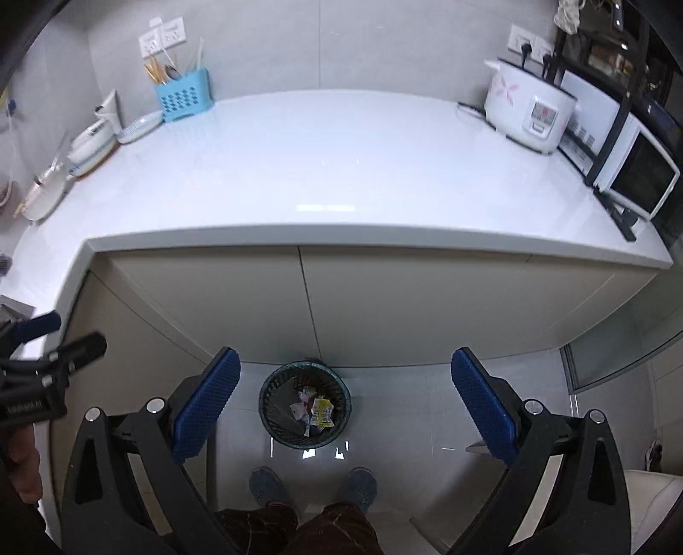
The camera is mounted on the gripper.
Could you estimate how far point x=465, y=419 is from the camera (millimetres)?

Looks like 904 mm.

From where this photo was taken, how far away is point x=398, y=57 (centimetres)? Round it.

Roughly 51 cm.

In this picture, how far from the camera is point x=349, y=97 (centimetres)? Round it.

About 57 cm from the camera.

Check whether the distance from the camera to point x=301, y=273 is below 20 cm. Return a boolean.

False

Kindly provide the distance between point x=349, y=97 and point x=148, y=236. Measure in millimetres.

567 mm

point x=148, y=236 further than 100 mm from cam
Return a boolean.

True

